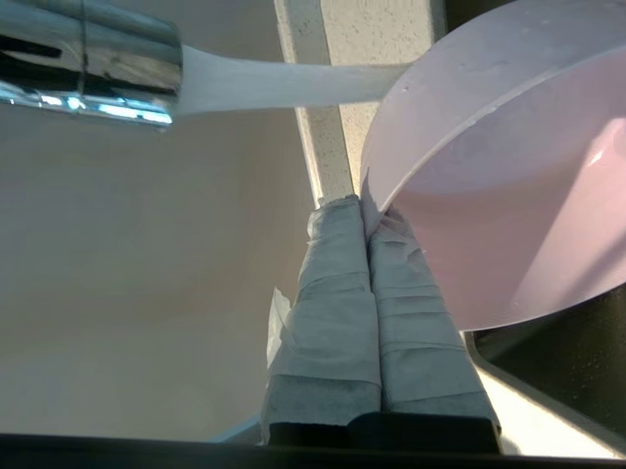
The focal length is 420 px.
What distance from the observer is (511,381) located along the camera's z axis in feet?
1.226

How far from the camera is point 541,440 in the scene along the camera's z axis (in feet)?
1.129

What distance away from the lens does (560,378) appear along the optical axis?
36.4 centimetres

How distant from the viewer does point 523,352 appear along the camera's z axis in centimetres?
40.4

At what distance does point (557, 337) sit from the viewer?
41.1cm

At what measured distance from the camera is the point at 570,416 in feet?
1.066

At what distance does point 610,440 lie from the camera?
297 millimetres
